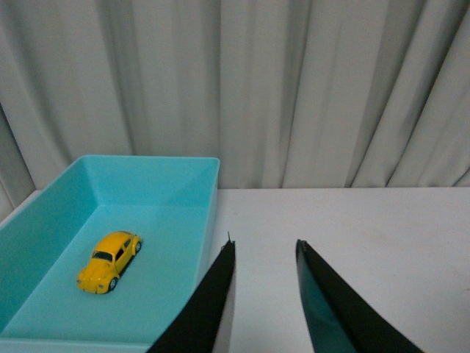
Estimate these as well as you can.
Q: Give me a length estimate for the toy at [116, 249]. (in centimetres)
A: Best guess, 9 cm.
Q: What width must the gripper clear to close on the toy at [116, 249]? (in centimetres)
A: The toy at [116, 249]: about 5 cm.
Q: camera to the toy at [116, 249] distance pls
(in centimetres)
A: Roughly 40 cm.
Q: How far is the toy at [116, 249] from the teal bin at [38, 260]? (in centimetres)
A: 11 cm or so.
